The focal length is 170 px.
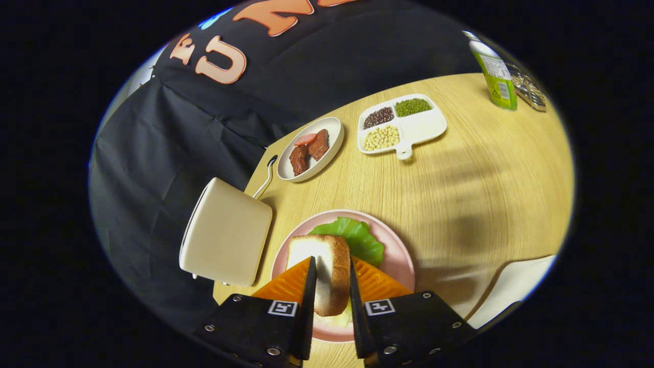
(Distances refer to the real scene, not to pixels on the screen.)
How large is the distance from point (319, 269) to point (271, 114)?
83.3 centimetres

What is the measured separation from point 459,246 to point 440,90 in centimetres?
34.6

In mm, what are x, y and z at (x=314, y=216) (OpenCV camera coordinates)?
(-24, 41, 232)

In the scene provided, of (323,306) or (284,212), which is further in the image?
(284,212)

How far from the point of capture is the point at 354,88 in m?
0.468

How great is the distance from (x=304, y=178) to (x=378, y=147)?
6.31 inches

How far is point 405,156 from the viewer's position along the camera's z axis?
0.655 feet

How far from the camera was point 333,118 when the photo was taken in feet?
1.214

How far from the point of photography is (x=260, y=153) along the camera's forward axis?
90.6 cm

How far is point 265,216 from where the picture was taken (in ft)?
1.058

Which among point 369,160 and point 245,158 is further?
point 245,158

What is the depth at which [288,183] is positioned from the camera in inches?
15.37

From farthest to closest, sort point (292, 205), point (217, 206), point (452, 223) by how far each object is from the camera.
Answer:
point (292, 205), point (217, 206), point (452, 223)

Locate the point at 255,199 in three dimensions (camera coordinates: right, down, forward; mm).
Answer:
(-157, 21, 319)

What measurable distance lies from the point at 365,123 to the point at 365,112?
0.041m

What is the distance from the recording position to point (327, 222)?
227 millimetres

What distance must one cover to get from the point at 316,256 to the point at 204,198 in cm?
22.6

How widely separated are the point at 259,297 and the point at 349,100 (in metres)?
0.645

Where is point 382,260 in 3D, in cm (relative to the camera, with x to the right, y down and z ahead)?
(5.3, 8.3, 15.6)

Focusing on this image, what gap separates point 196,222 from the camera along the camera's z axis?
8.01 inches

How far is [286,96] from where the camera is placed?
1.893ft

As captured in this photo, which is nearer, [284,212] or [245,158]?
[284,212]

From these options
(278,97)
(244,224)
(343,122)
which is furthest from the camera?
(278,97)
